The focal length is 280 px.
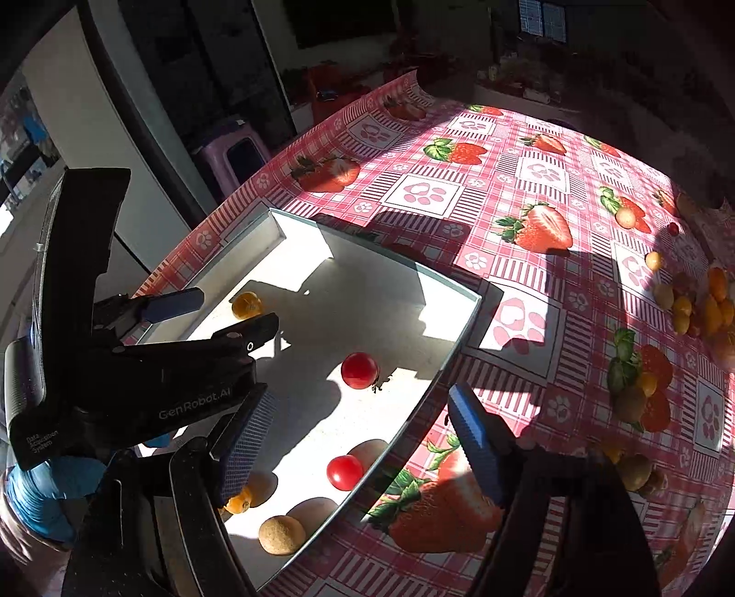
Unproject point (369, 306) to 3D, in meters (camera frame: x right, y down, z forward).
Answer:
(0.007, -0.005, 0.208)

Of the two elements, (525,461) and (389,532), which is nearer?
(525,461)

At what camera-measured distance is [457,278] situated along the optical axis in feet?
0.696

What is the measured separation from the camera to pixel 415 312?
0.199 m

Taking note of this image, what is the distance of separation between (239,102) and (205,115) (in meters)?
0.262

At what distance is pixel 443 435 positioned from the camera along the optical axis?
0.152 meters

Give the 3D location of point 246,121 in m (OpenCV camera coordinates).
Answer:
(-0.537, -0.911, 1.037)

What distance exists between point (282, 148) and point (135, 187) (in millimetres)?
1130

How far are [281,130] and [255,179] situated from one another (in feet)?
5.899

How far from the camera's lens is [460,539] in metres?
0.115

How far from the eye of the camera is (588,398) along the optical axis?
0.140 metres

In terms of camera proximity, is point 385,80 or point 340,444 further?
point 385,80

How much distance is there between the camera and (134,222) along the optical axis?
85.2 centimetres

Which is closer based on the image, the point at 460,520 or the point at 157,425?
the point at 157,425

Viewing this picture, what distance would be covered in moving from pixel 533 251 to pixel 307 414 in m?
0.224

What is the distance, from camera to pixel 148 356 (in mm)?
95

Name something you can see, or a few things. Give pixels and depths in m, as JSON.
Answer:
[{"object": "tan round fruit", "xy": [281, 535], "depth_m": 0.114}, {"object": "red tomato", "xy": [359, 370], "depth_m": 0.164}]

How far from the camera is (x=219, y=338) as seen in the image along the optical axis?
0.418ft
